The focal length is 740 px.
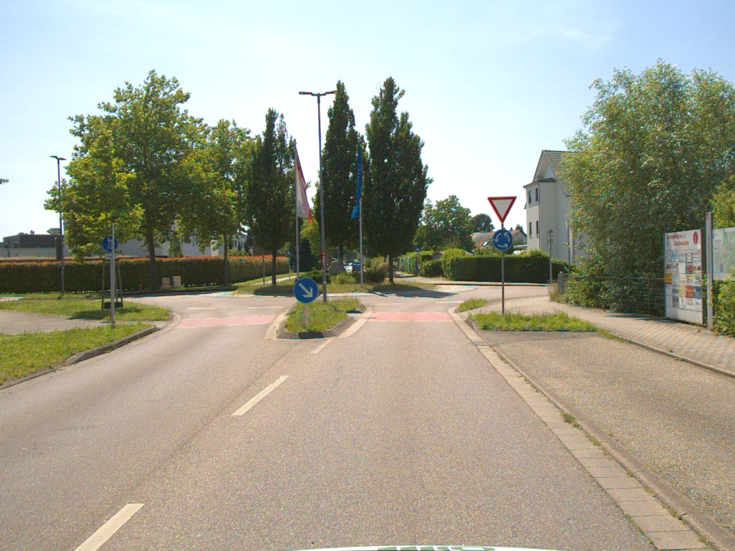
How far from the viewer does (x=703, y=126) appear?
2080 cm

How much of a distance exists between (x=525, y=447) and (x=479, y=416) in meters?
1.48

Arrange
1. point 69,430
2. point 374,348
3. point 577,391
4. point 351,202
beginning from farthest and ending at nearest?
point 351,202
point 374,348
point 577,391
point 69,430

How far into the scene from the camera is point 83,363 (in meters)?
14.2

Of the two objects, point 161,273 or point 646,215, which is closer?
point 646,215

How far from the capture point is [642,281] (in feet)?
71.1

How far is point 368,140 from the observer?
42657 mm

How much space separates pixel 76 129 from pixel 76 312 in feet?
87.6

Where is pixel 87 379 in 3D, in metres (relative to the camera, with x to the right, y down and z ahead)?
(-4.28, 1.53, 11.54)

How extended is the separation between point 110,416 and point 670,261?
14534 millimetres

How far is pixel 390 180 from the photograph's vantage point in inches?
1641

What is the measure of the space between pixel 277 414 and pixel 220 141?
177 feet

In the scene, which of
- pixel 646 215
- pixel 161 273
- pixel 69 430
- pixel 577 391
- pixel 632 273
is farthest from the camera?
pixel 161 273

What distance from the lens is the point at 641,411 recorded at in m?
7.88

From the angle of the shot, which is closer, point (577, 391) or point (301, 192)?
point (577, 391)

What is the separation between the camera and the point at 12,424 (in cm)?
828

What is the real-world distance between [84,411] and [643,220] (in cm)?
1646

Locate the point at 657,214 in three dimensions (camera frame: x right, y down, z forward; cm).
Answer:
(772, -154, 1943)

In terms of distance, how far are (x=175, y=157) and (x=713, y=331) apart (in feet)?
147

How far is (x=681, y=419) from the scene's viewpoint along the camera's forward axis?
7390 mm

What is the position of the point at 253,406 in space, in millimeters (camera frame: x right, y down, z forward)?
(-1274, 1403, 8392)

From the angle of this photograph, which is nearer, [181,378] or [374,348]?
[181,378]

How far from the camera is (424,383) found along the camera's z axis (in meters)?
10.1
